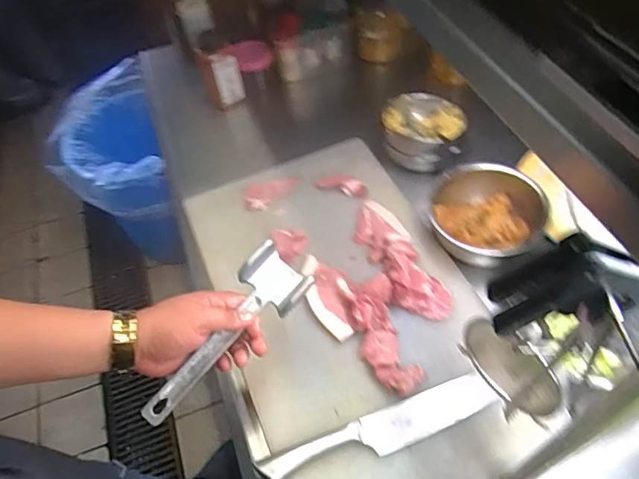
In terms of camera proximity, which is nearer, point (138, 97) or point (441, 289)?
point (441, 289)

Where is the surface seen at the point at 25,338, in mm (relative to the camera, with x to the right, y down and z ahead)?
(-275, 93, 458)

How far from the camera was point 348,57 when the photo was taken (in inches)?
43.62

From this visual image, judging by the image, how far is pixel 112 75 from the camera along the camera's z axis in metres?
1.675

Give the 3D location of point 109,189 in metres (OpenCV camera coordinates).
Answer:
(-0.643, -0.154, 1.501)

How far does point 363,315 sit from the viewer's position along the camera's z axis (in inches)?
26.89

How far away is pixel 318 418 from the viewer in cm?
61.6

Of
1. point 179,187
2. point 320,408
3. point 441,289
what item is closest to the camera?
point 320,408

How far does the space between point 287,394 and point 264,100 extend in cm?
69.7

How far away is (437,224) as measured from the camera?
2.474ft

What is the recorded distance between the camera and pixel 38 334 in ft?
1.524

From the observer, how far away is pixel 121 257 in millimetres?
2055

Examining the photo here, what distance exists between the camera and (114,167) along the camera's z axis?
4.968 feet

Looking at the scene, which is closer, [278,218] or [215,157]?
[278,218]

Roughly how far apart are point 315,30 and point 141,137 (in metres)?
0.888

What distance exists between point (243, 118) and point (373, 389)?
0.731 metres

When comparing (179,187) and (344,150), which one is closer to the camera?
(344,150)

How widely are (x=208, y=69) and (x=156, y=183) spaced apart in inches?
23.36

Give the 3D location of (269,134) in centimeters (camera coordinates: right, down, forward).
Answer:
(-11.8, -24.8, 116.1)

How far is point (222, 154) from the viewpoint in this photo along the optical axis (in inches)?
47.48

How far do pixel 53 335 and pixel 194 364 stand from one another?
0.146 meters

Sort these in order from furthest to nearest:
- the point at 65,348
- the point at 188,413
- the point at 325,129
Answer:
the point at 188,413, the point at 325,129, the point at 65,348

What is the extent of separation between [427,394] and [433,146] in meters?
0.414
